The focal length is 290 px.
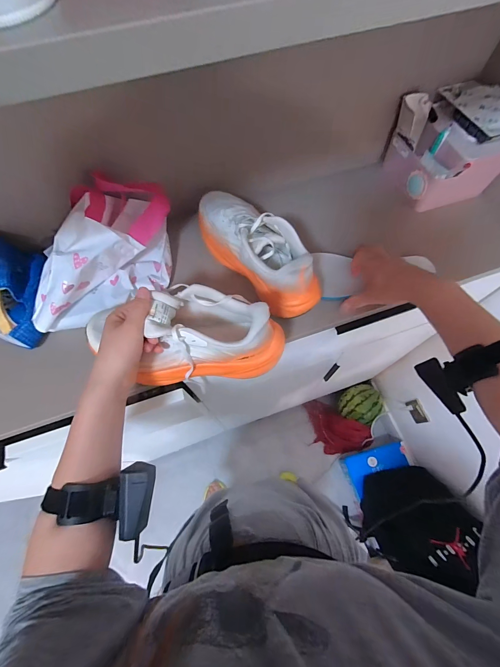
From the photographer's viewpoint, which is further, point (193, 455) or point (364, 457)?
point (193, 455)

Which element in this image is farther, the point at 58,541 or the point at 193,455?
the point at 193,455

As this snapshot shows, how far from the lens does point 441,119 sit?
1.666ft

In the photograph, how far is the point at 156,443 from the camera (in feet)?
3.37

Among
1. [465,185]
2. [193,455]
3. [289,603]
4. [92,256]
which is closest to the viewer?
[289,603]

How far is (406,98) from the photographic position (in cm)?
49.1

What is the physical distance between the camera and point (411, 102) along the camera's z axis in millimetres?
492

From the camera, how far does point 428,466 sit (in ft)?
3.73

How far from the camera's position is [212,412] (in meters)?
1.13

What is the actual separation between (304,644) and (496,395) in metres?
0.29

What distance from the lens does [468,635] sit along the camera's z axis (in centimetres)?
20.0

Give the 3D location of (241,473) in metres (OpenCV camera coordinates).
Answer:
(-0.044, 0.700, 1.445)

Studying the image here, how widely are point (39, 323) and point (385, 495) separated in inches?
55.02

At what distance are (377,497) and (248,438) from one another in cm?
62.9

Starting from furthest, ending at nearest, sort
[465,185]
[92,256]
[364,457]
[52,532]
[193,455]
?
1. [193,455]
2. [364,457]
3. [465,185]
4. [92,256]
5. [52,532]

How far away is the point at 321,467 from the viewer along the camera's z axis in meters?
1.33

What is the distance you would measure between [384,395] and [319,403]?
0.951 ft

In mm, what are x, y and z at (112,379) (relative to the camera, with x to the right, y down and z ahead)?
(-149, 50, 314)

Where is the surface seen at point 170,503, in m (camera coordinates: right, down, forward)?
(-0.359, 0.764, 1.300)

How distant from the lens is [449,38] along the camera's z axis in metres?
0.46

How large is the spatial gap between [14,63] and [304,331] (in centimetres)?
41.6

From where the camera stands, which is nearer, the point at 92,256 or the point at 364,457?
the point at 92,256

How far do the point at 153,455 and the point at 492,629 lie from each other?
0.99m
